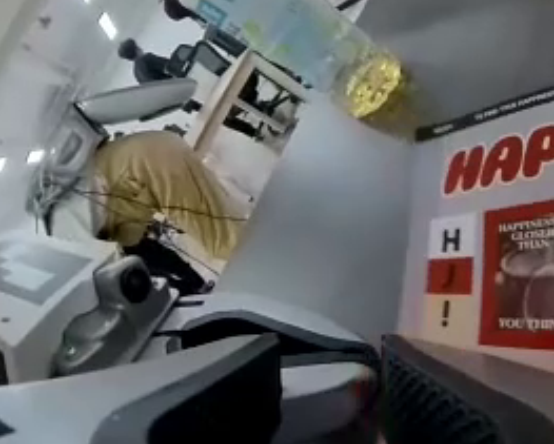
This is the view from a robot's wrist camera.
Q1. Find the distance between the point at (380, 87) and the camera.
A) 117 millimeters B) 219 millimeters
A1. B

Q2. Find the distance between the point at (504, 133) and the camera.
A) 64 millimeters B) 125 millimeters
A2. B

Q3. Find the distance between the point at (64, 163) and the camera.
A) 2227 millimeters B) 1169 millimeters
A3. B

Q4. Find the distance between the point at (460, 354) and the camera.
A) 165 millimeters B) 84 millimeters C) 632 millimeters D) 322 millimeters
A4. B

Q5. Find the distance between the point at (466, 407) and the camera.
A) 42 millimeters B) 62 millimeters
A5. B

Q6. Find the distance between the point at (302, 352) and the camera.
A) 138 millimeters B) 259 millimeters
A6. A

